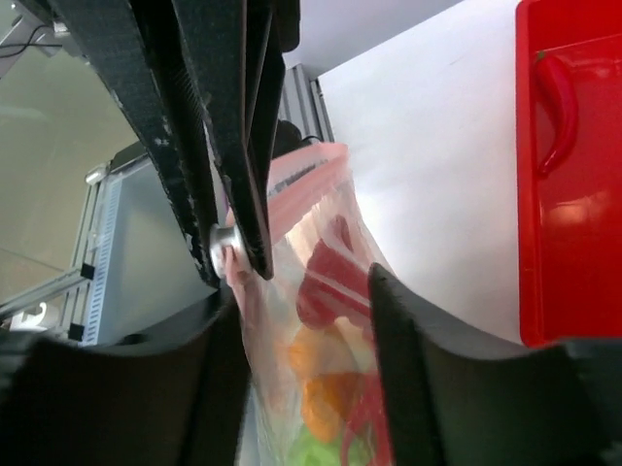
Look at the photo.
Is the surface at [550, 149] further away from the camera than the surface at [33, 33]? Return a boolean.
false
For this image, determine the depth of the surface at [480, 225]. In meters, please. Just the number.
0.445
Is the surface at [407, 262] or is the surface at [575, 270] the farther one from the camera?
surface at [407, 262]
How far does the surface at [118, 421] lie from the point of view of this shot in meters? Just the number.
0.057
